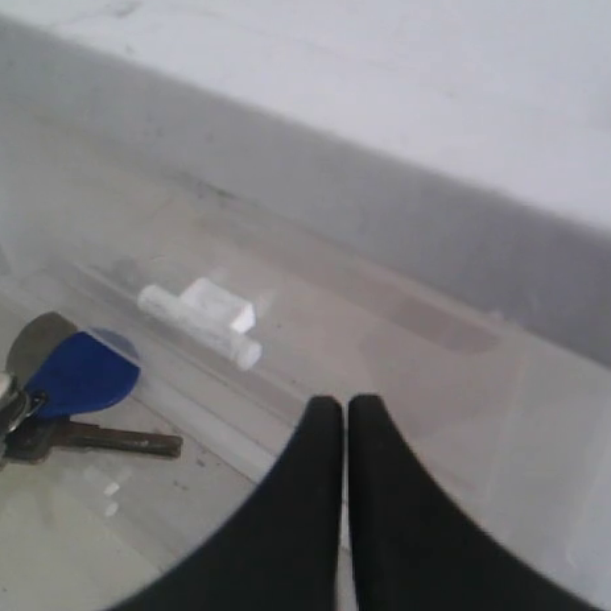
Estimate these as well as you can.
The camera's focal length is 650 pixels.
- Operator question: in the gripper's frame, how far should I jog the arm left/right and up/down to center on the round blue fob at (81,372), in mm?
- Move 143 mm to the left and 103 mm down.
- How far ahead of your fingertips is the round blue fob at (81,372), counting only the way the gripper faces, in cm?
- The round blue fob at (81,372): 20.9 cm.
